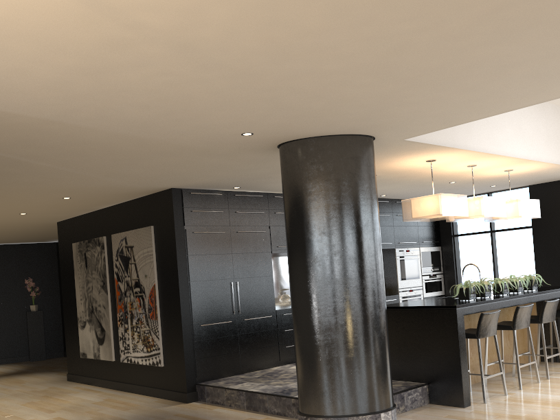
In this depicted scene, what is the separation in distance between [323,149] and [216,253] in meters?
3.05

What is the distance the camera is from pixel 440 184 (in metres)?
9.42

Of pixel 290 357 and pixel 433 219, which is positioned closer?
pixel 433 219

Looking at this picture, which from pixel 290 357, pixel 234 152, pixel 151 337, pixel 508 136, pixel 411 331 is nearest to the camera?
pixel 234 152

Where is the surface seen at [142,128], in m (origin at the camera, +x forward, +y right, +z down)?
(4.83, -1.07, -0.63)

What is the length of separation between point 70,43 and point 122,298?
6.08 metres

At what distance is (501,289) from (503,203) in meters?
1.14

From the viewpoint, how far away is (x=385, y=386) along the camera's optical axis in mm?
5372

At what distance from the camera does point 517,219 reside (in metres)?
8.57

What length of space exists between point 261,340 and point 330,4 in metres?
6.16

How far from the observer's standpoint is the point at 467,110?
16.3 ft

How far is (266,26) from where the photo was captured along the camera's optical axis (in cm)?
308

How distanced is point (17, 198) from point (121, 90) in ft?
14.9

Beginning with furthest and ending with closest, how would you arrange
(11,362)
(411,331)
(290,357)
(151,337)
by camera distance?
(11,362) → (290,357) → (151,337) → (411,331)

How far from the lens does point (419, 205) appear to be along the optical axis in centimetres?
697

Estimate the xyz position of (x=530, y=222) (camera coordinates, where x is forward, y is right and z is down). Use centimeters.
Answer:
(1036, 431, 21)

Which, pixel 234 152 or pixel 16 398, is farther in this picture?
pixel 16 398

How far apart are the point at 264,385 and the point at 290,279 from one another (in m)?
2.08

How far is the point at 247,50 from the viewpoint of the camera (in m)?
3.38

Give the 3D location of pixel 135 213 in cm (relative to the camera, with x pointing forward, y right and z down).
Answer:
(848, -199, 6)

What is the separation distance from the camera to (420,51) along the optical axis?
358 centimetres

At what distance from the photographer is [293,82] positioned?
396 centimetres
